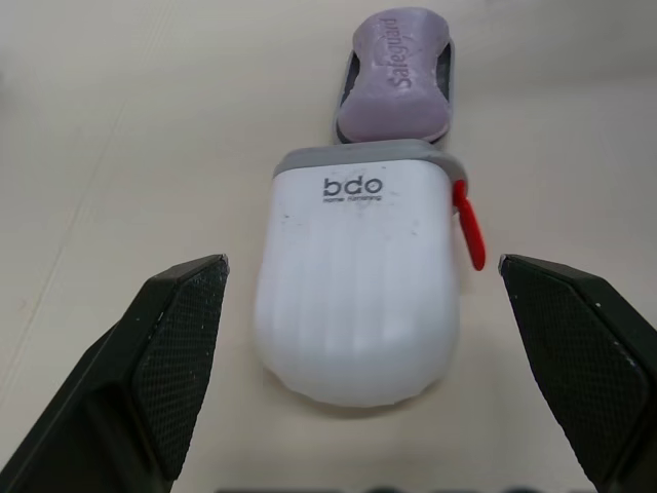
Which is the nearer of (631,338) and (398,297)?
(631,338)

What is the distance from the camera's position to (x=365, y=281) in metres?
0.12

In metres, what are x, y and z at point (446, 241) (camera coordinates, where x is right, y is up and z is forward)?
(0.034, 0.001, 0.121)

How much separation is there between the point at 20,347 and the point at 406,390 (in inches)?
6.42

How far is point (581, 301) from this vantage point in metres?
0.07

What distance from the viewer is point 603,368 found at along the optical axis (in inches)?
2.55

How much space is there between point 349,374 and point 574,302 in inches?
2.24

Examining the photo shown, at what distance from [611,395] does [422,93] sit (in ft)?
0.43

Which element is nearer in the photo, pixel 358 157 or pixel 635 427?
pixel 635 427

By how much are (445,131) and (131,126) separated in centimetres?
17.5

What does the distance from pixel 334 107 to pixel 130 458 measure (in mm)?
177

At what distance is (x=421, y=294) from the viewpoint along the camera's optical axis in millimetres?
110

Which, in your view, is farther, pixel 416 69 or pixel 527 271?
pixel 416 69

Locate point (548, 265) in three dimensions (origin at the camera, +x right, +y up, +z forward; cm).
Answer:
(4.6, -0.4, 8.5)

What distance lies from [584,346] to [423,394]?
0.06 meters

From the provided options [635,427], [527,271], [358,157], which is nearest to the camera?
[635,427]

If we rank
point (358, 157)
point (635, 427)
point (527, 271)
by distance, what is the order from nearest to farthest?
1. point (635, 427)
2. point (527, 271)
3. point (358, 157)

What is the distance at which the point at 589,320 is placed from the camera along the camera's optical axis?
0.07 metres

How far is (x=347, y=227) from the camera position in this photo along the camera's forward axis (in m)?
0.12

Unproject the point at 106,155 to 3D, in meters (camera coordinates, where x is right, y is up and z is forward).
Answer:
(-0.125, 0.050, 0.221)

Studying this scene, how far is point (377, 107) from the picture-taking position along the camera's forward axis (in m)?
0.16

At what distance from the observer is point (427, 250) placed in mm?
117

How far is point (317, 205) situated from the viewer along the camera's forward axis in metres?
0.13
